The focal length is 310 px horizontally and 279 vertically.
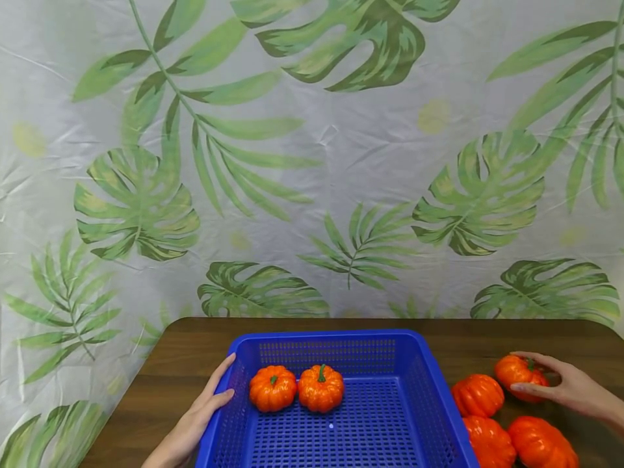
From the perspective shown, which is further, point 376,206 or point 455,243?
point 455,243

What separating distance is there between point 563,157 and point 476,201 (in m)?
0.139

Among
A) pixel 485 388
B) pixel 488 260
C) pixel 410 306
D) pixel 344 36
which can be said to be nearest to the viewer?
pixel 344 36

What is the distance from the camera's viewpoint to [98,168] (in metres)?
0.527

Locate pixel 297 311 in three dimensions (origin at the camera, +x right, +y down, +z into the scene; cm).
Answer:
(-3.5, 20.3, 73.9)

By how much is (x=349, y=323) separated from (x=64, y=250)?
566mm

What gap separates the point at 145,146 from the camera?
0.515 meters

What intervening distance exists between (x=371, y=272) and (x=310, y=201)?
0.217 m

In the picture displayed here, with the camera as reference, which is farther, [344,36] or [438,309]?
[438,309]

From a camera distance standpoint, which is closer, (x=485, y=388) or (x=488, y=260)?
(x=485, y=388)

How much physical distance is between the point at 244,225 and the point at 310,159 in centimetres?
19.1

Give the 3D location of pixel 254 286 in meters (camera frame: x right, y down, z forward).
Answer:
(-0.127, 0.129, 0.694)

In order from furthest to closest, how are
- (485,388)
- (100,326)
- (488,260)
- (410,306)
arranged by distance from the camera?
(410,306) > (488,260) > (100,326) > (485,388)

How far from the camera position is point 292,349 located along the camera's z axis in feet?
1.922

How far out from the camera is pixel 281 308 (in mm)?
738

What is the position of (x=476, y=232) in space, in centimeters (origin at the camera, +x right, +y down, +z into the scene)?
(31.1, -0.4, 59.8)

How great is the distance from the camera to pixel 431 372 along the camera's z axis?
0.494m

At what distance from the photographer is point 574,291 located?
0.662 m

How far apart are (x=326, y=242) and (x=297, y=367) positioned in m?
0.267

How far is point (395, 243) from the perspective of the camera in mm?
597

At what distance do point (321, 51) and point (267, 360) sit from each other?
567 millimetres

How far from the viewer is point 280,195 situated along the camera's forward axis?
561mm

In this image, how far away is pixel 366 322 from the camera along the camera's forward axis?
72.6 cm
